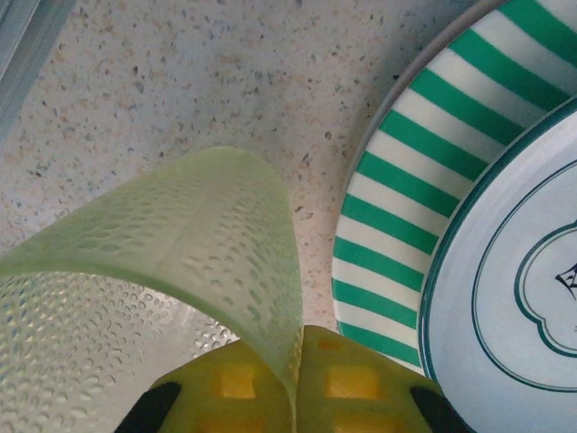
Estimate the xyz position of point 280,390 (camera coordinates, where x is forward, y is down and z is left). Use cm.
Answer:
(6.2, 3.1, 0.1)

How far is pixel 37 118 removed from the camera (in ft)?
0.550

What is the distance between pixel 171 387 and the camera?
0.062m

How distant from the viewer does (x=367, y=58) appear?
15.9cm

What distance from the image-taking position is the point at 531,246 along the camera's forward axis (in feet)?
0.527

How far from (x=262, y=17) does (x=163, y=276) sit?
0.444 ft

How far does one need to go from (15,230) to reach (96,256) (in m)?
0.167

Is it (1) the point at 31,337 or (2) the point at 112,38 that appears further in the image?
(2) the point at 112,38

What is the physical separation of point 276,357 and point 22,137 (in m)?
0.176

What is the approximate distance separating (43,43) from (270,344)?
0.567 feet

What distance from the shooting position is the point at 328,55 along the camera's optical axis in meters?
0.159

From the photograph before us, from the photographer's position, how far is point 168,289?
0.061 m

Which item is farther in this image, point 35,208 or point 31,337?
point 35,208

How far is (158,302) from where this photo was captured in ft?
0.419

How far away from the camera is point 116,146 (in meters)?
0.172

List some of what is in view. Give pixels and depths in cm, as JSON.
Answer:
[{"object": "green-and-white striped plate", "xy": [426, 172], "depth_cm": 15.4}, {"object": "pale green dimpled tumbler", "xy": [180, 245], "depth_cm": 7.0}]

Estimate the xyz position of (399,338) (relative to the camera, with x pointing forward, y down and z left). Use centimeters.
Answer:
(18.2, 6.3, -5.8)

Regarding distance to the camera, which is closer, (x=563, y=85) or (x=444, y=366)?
(x=563, y=85)
